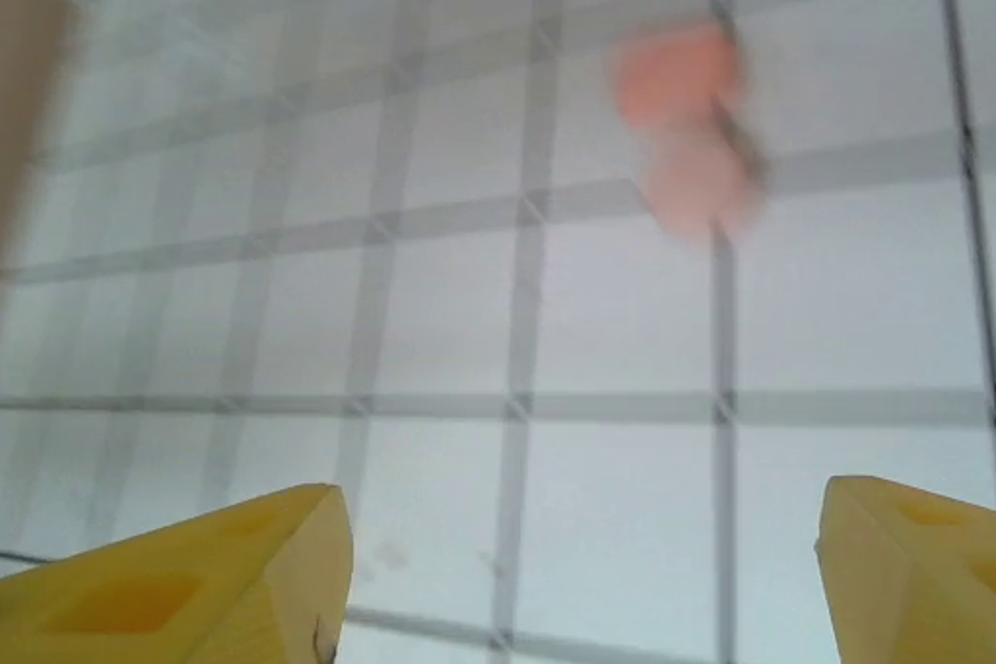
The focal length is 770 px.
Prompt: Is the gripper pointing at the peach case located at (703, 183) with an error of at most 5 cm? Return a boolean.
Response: false

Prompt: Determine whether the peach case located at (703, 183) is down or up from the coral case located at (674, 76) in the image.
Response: down

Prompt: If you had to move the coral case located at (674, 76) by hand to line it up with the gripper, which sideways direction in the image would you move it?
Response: left

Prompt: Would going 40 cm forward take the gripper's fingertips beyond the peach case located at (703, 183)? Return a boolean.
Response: true

